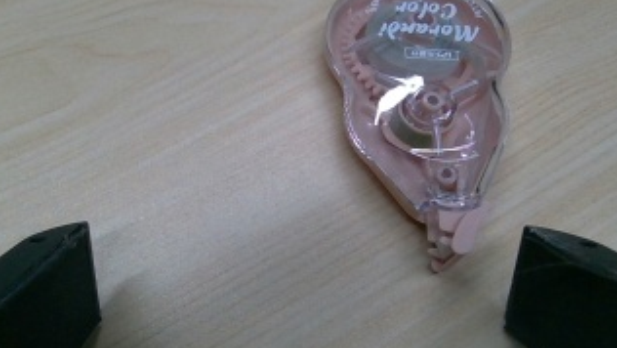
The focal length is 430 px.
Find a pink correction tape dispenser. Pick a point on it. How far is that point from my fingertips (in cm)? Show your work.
Where the fingertips would meet: at (299, 247), depth ≈ 11.4 cm
Pink correction tape dispenser: at (416, 36), depth ≈ 11.5 cm
Ahead = object depth − fingertip depth = 11.5 − 11.4 = 0.1 cm
Right of the fingertips ≈ 3.2 cm
Down from the fingertips ≈ -5.8 cm
Total distance = √(ahead² + right² + down²) = √(0.1² + 3.2² + (-5.8)²) = 6.6 cm
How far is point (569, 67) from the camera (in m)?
0.131
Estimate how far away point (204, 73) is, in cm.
13.1
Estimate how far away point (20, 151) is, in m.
0.119
